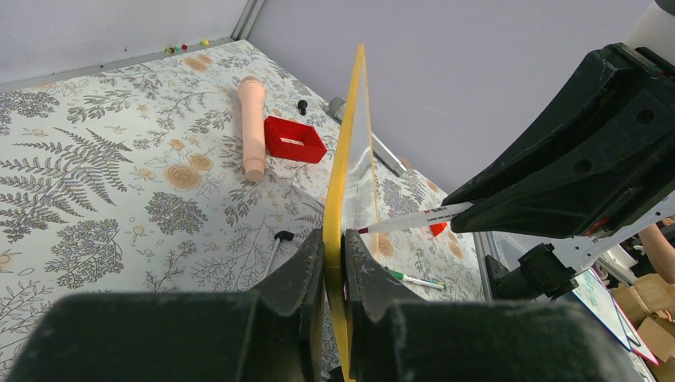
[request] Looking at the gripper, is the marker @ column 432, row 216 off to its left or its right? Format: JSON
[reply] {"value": "right"}
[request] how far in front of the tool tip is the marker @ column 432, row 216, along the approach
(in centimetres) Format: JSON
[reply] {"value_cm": 4.7}
